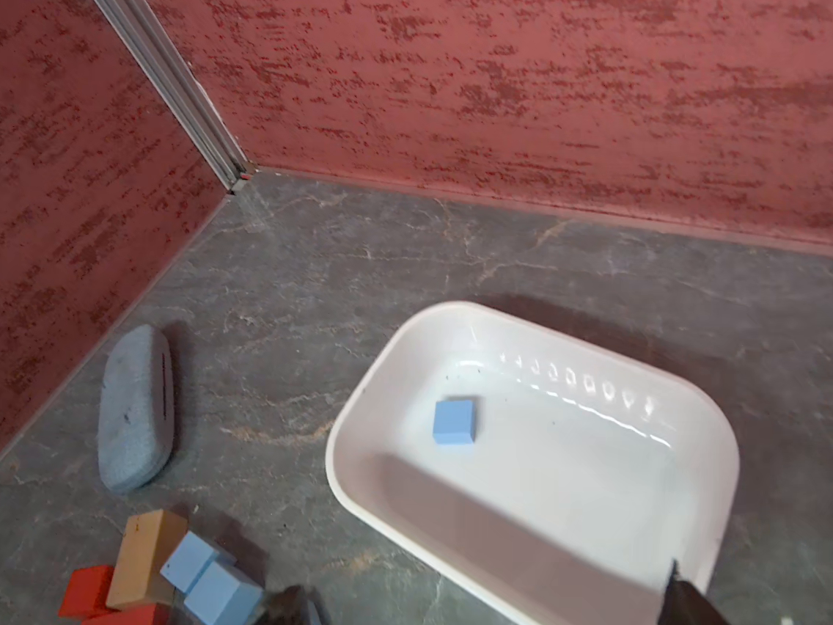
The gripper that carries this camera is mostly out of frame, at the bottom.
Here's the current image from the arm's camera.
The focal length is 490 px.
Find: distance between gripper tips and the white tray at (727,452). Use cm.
24.0 cm.
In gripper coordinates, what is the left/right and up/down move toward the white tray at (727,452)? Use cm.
Right: 14.2 cm / down: 9.6 cm.
